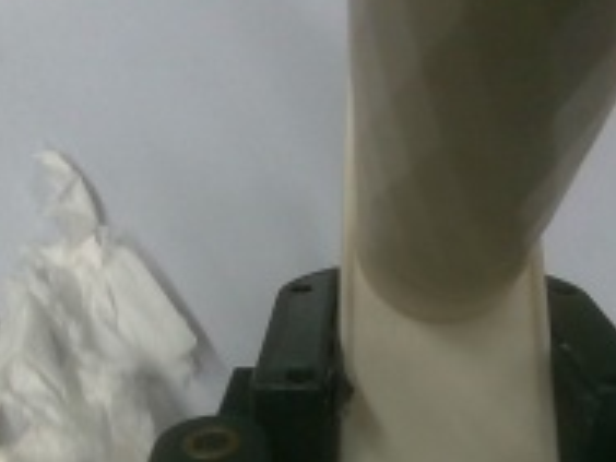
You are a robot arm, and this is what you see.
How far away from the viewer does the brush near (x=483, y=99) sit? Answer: I'd say 5.5 cm.
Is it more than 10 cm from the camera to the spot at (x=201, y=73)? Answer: yes
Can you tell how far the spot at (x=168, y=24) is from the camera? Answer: It's roughly 26.5 cm from the lens.
